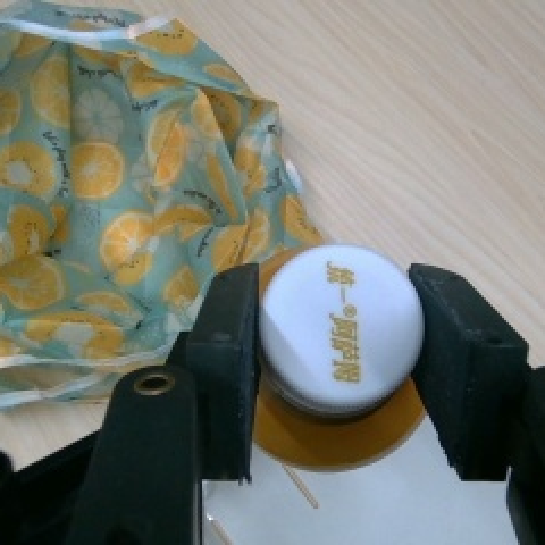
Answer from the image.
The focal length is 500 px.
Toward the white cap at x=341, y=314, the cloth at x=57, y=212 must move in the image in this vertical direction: down.
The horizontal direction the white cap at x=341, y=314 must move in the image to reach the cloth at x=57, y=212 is left.
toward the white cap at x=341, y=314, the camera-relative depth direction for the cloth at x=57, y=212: closer
